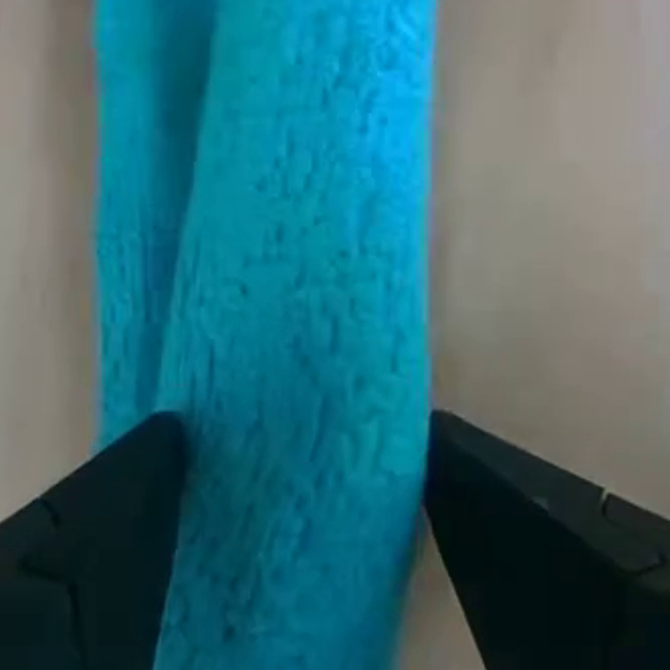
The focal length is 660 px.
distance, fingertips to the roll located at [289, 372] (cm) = 2.0
